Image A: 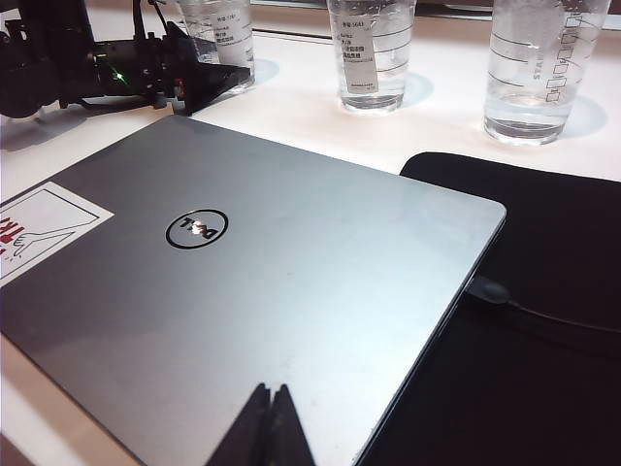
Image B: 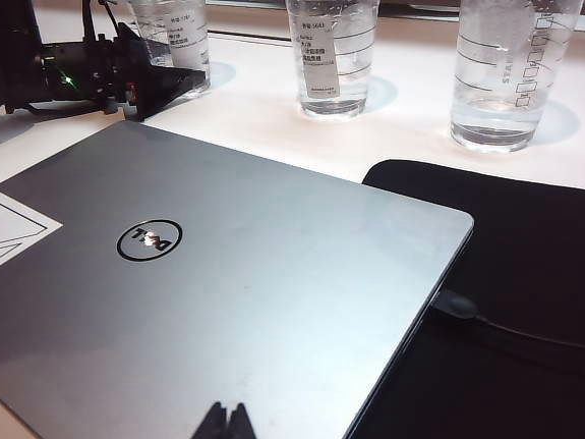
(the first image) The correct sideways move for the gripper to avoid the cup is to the left.
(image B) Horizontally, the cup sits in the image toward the right.
